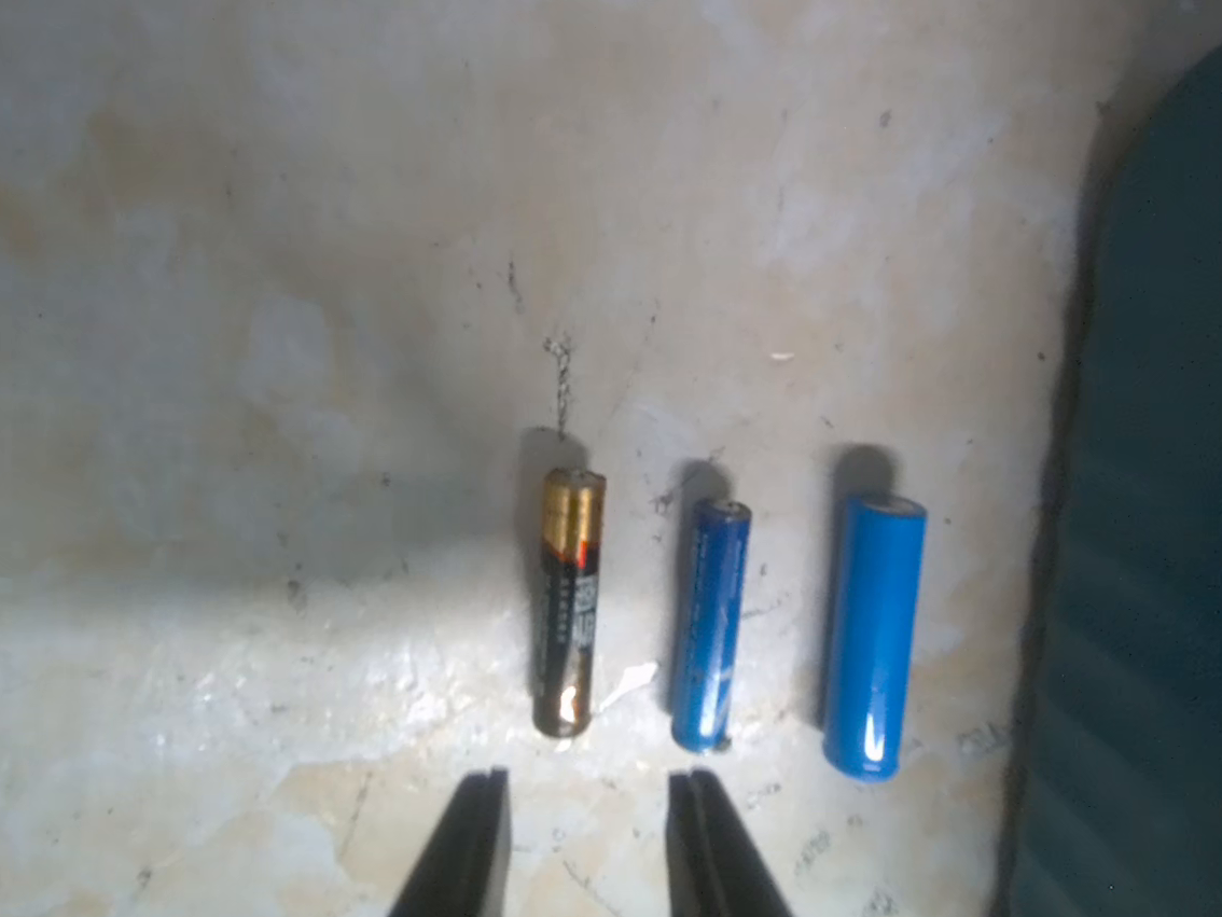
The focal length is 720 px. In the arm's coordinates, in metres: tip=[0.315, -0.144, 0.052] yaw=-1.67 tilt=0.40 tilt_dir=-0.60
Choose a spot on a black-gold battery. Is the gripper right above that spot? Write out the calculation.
Black-gold battery: pixel (571, 605)
Spot straight below the gripper: (577, 688)
Error right in the picture: about -0.001 m
Error up in the picture: about 0.015 m
Picture right, in the arm's axes = (cos(yaw), sin(yaw)) = (cos(-1.67), sin(-1.67)) = (-0.099, -0.995)
Picture up, in the arm's axes = (-sin(yaw), cos(yaw)) = (0.995, -0.099)
Move = error right * picture right + error up * picture up = -0.001 * (-0.099, -0.995) + 0.015 * (0.995, -0.099) = (0.015, 0.000) m
Goal = tip + move = (0.315, -0.144) + (0.015, 0.000) = (0.330, -0.144) m
Distance to move = sqrt(0.015^2 + 0.000^2) = 0.015 m
Lined up (within 0.02 m)? 0.015 < 0.02, so yes
